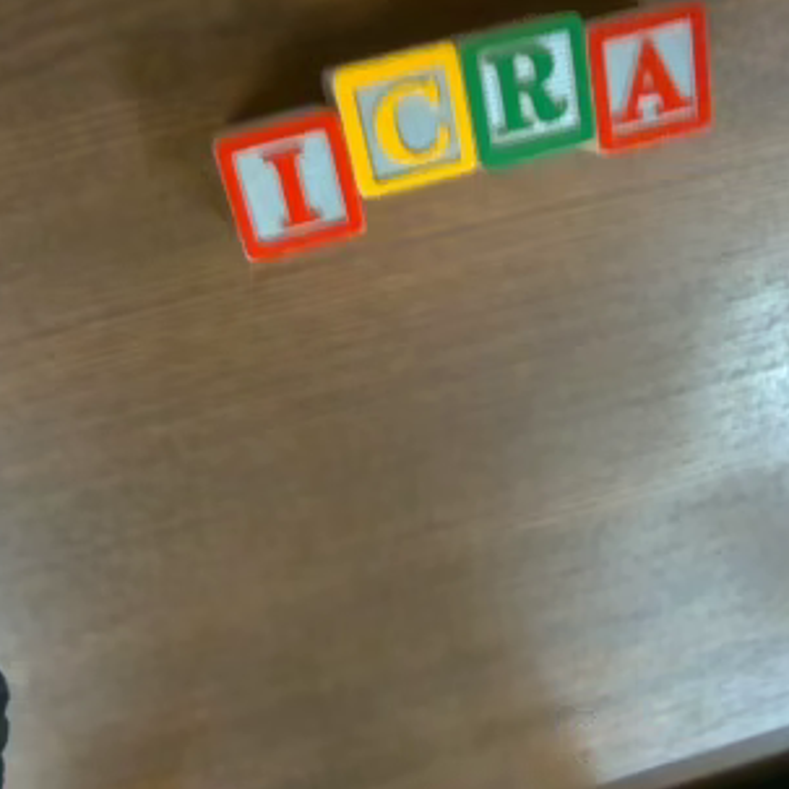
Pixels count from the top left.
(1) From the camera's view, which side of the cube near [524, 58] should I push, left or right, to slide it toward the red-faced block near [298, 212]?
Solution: right
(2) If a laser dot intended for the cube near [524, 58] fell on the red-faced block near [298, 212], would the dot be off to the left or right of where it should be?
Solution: left
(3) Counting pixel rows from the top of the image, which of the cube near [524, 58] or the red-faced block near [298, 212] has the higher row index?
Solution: the red-faced block
